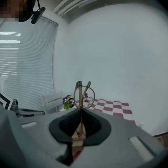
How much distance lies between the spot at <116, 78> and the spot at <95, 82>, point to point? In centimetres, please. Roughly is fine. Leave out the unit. 26
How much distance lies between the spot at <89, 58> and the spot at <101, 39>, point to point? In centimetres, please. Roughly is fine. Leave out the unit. 32
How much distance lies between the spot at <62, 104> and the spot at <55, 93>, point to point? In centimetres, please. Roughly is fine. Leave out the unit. 28
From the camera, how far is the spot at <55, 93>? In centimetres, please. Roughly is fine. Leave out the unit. 74
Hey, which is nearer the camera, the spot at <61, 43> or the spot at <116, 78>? spot at <116, 78>
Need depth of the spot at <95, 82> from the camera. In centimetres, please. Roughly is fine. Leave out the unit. 66
